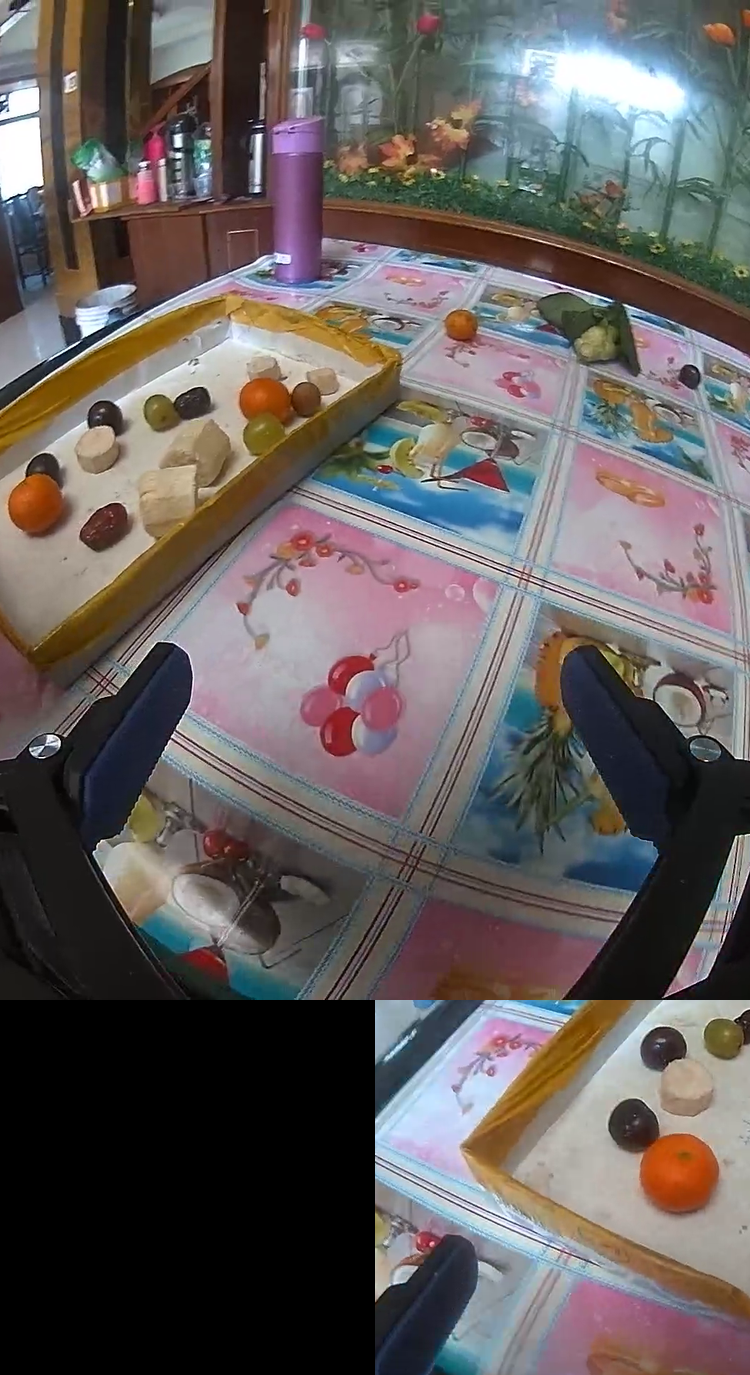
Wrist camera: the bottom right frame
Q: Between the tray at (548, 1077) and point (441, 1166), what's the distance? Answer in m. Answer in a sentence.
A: It's about 0.076 metres.
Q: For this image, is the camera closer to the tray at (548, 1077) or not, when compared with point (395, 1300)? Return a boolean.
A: False
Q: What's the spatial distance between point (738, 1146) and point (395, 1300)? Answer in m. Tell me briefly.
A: About 0.187 metres.
